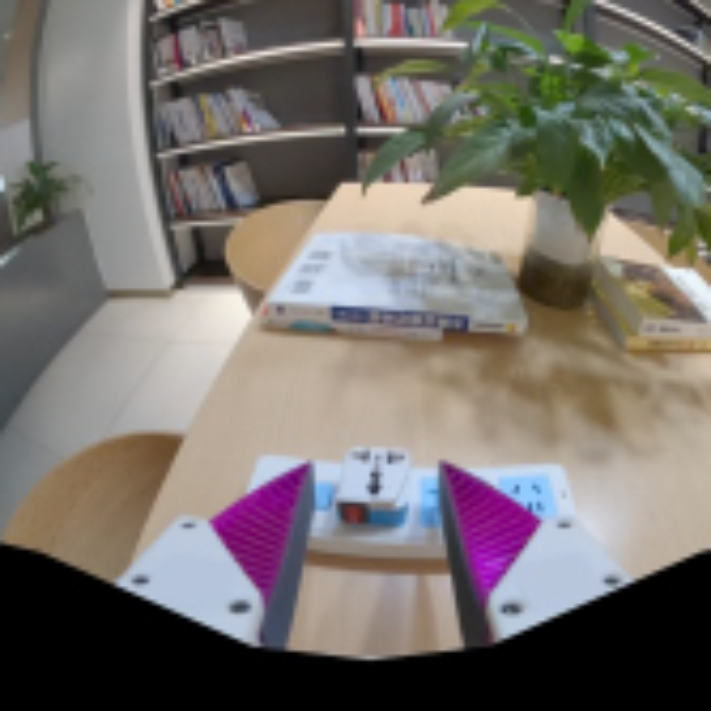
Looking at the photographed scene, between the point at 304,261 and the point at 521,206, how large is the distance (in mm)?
528

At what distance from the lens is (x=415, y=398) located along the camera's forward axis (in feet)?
1.002

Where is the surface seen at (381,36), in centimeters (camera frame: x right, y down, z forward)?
(9.5, -138.0, 116.9)

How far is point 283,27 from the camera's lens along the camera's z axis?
1272mm

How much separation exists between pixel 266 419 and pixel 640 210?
2.394 meters

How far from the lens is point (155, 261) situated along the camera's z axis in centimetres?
185.1

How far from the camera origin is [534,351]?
33.9 cm

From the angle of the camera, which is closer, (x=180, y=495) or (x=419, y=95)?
(x=180, y=495)

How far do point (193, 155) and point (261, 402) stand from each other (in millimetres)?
2088

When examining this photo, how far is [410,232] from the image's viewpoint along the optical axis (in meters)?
0.586

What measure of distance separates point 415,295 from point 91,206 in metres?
2.213

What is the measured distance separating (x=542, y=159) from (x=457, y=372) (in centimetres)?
19.4

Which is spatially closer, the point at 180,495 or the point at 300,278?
the point at 180,495

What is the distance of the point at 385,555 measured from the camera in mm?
194

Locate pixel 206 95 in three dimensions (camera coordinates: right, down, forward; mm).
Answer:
(-767, -1264, 1402)

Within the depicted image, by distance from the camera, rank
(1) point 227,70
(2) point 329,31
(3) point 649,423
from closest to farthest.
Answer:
1. (3) point 649,423
2. (2) point 329,31
3. (1) point 227,70

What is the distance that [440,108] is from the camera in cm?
25.5

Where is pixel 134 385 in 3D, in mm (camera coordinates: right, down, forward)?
(-972, 150, 1425)

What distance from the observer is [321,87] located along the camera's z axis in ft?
4.899

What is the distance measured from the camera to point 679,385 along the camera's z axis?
0.905ft

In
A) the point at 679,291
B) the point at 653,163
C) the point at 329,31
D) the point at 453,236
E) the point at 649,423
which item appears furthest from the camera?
the point at 329,31

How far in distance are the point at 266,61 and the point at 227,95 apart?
0.839 feet

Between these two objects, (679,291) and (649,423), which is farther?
(679,291)
